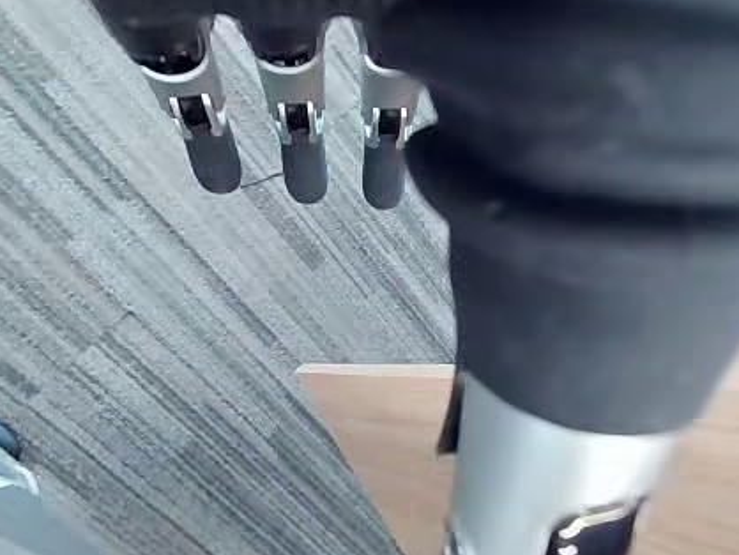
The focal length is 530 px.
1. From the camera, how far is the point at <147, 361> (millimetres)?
~587 millimetres.
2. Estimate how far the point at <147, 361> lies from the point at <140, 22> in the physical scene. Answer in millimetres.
~557 millimetres.
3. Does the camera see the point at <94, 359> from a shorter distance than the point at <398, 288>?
Yes.
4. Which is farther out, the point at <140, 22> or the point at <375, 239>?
The point at <375, 239>.
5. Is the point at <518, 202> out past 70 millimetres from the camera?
No.
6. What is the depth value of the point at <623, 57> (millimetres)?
~42 millimetres.
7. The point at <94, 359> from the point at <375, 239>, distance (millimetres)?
~407 millimetres.
